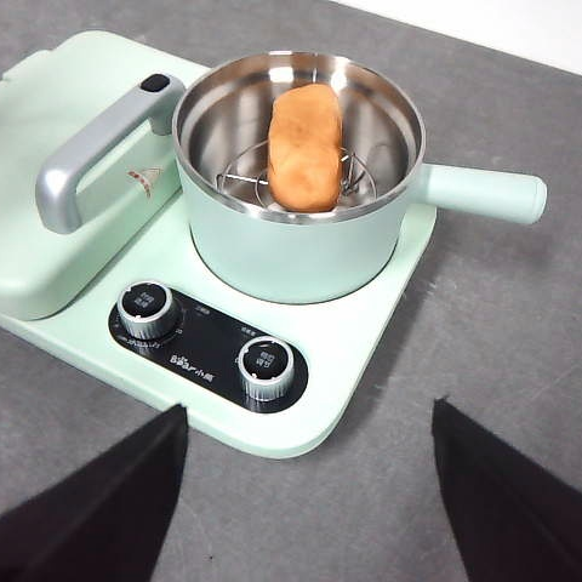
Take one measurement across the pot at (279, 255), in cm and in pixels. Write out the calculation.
Physical size ≈ 17.0 cm
Opposite edges: (257, 296), (336, 56)
Apparent size = √((336 − 257)² + (296 − 56)²) = 253 px
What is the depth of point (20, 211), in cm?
35.6
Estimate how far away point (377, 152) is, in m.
0.37
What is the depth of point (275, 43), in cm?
65.7
